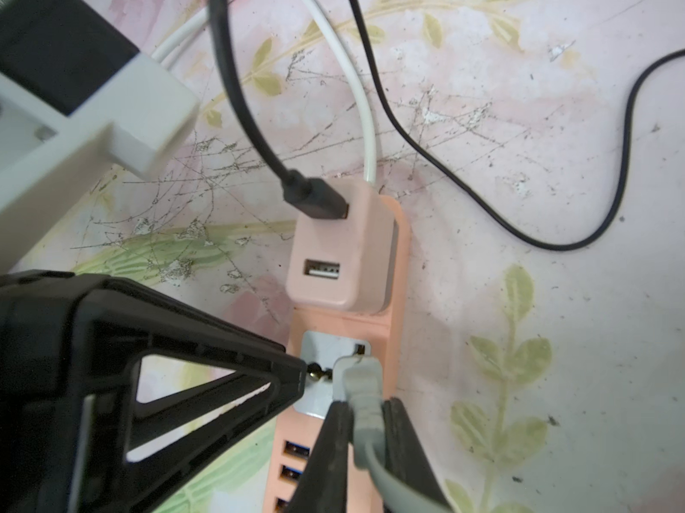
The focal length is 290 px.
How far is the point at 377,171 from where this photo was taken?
0.173 metres

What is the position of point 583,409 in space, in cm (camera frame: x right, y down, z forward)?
(10.6, 6.3, 12.0)

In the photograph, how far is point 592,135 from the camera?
13.5 centimetres

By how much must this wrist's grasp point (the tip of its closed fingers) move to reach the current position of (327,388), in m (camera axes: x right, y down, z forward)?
(-0.014, 0.006, 0.035)

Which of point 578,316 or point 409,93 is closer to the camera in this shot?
point 578,316

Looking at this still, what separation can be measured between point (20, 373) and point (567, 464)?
186 mm

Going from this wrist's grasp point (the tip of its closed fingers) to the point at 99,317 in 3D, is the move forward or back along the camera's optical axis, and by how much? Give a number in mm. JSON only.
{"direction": "back", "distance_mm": 17}

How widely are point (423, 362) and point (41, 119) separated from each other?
0.162m

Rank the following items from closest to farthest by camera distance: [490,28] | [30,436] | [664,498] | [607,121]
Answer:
[30,436]
[664,498]
[607,121]
[490,28]

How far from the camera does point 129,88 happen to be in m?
0.093

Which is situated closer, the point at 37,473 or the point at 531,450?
the point at 37,473

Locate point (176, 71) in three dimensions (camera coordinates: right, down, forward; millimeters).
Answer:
(-140, -147, 252)

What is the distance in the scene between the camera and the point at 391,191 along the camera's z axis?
0.549ft

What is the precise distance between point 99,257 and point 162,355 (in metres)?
0.210

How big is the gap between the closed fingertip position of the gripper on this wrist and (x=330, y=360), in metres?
0.039

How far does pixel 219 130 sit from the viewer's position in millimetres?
223

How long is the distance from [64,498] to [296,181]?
0.091 m

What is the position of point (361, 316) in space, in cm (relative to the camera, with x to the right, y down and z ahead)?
(0.9, 2.5, 13.0)

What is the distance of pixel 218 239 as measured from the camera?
206mm

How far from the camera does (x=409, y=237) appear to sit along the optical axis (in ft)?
0.509

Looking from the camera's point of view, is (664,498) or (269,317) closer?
(664,498)

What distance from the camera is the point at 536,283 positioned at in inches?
5.26

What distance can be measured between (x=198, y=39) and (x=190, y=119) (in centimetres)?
20.4

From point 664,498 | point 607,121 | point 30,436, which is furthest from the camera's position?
point 607,121

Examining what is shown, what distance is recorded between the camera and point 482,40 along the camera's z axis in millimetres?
162

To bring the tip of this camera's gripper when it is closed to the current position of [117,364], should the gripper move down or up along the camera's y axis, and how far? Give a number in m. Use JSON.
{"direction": "up", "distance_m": 0.022}

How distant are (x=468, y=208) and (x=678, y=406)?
115 millimetres
